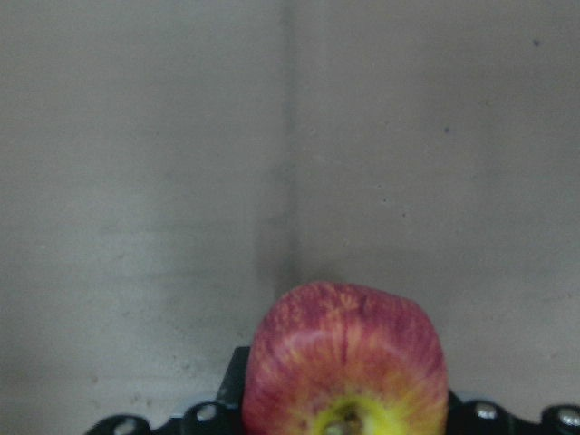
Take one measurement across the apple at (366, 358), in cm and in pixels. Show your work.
True size ~ 5.6 cm
Endpoints: (248, 358), (443, 358)
Apparent size = 443 - 248 = 195 px
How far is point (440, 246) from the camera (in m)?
0.167
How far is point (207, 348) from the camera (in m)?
0.172
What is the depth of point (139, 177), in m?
0.169
